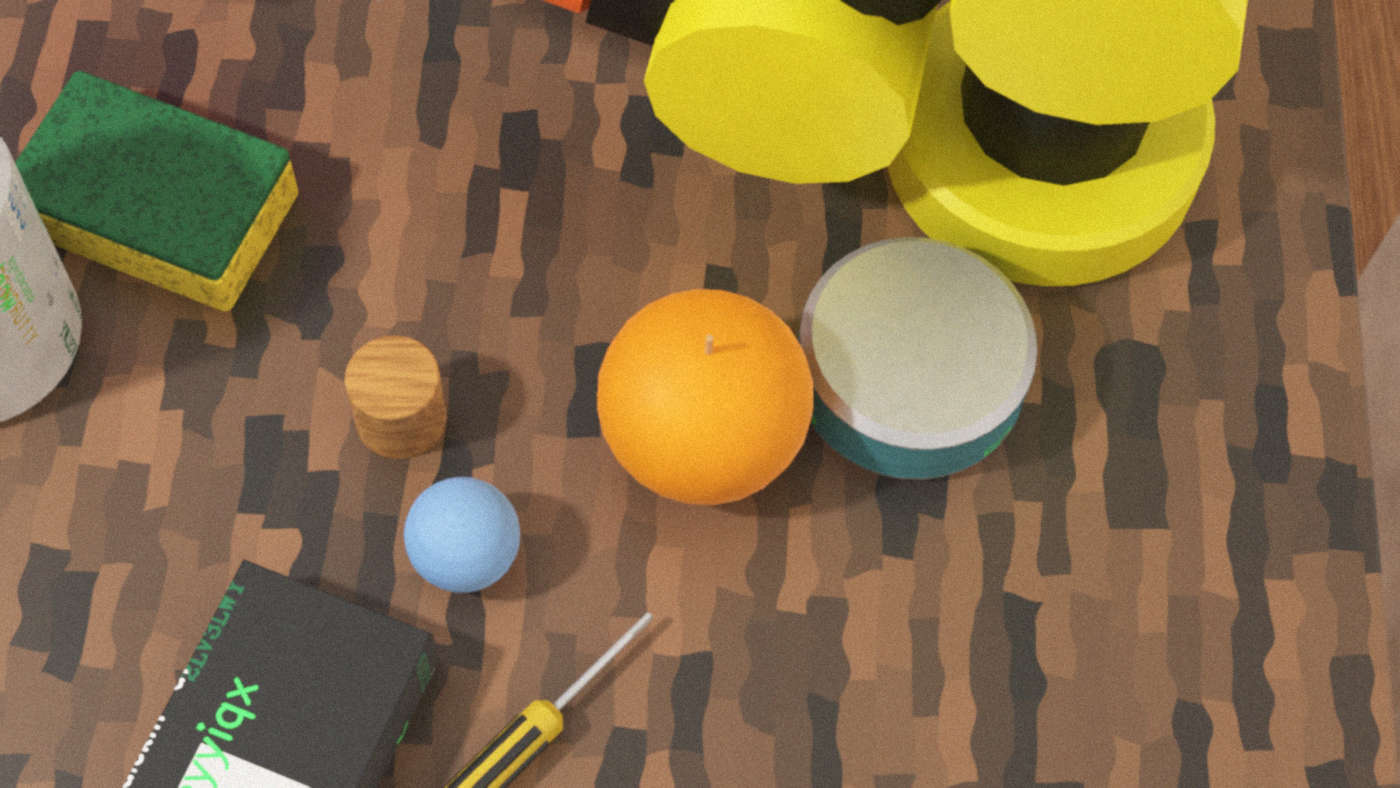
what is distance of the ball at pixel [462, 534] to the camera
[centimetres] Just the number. 74.0
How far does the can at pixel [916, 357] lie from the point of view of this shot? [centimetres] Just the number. 77.8
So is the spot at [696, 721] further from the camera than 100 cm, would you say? No.
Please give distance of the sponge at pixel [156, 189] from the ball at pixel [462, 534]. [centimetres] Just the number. 18.2
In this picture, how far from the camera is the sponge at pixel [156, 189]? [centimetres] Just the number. 80.3
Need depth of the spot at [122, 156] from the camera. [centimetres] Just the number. 80.9
